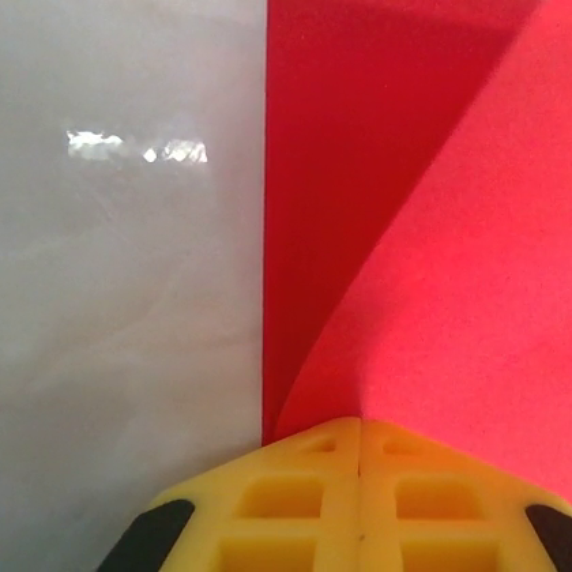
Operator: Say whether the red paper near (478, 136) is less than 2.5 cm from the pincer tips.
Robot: no
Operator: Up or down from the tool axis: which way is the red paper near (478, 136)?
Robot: up
